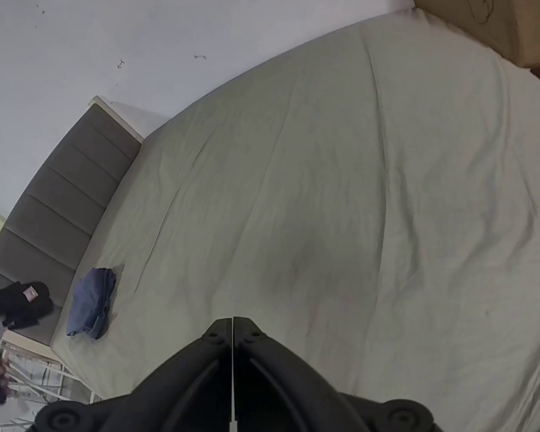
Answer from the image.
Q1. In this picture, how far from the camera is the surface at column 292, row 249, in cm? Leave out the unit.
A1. 34.5

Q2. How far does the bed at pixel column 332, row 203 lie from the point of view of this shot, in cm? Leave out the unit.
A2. 35.6

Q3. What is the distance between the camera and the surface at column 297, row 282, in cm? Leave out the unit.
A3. 31.3

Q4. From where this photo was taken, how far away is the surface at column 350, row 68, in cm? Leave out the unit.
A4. 54.5

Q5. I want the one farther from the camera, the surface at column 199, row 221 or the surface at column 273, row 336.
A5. surface at column 199, row 221

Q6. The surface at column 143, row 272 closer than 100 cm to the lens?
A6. yes

